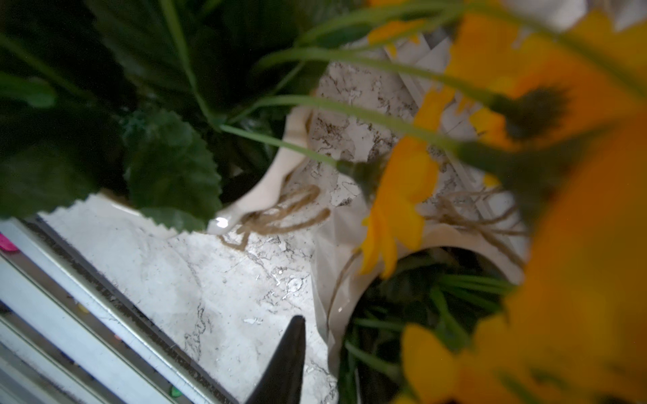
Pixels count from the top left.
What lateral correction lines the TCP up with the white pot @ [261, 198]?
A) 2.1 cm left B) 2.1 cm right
A
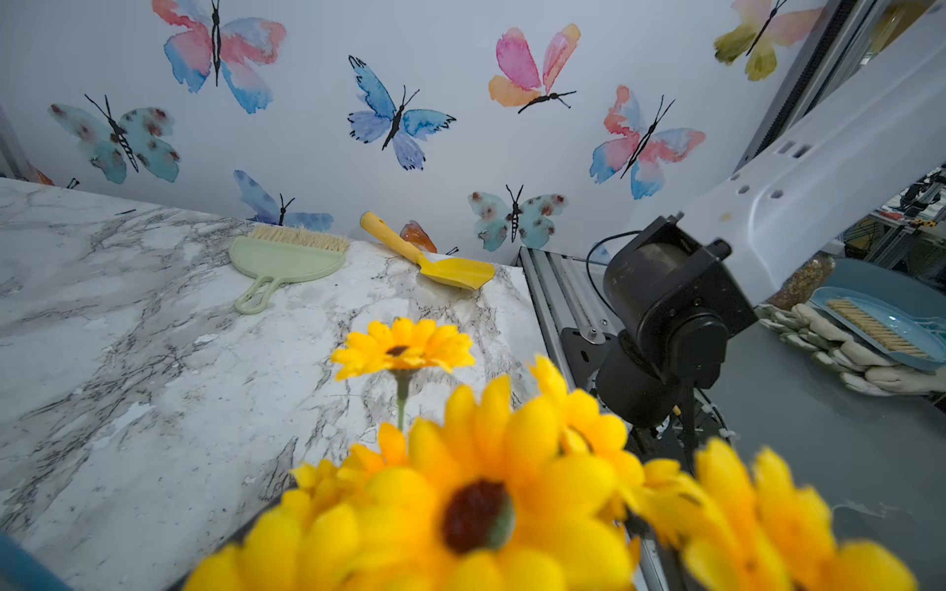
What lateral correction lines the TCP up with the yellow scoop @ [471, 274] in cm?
0.8 cm left
